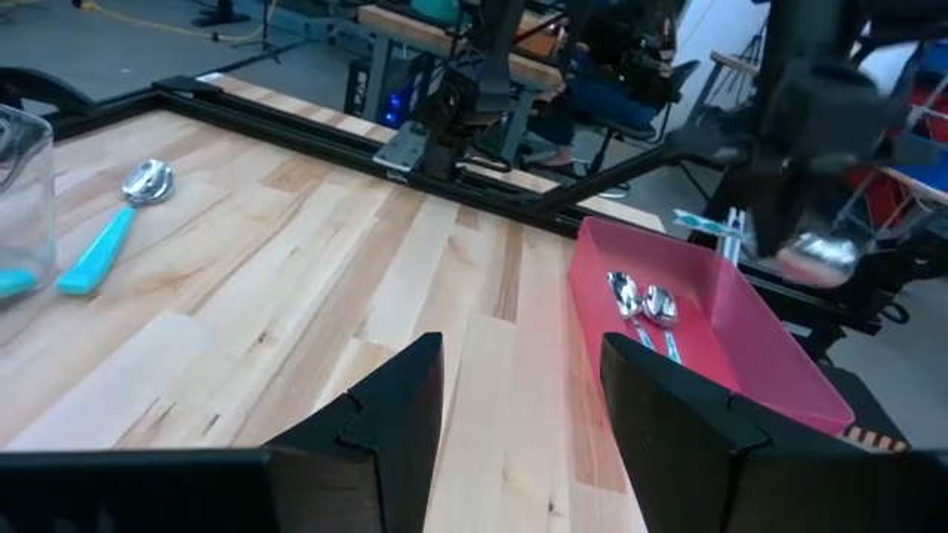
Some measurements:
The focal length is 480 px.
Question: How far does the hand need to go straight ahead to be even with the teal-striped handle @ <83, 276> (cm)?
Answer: approximately 21.3 cm

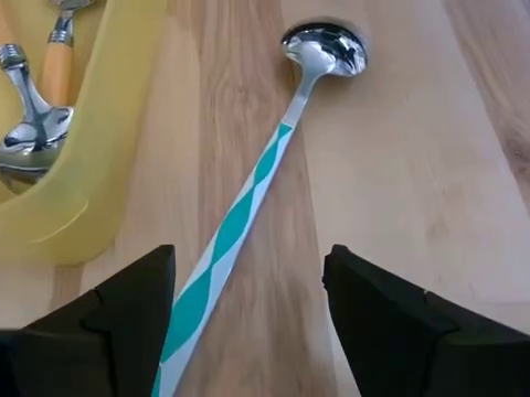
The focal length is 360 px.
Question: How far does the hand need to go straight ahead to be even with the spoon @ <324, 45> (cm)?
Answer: approximately 8.6 cm

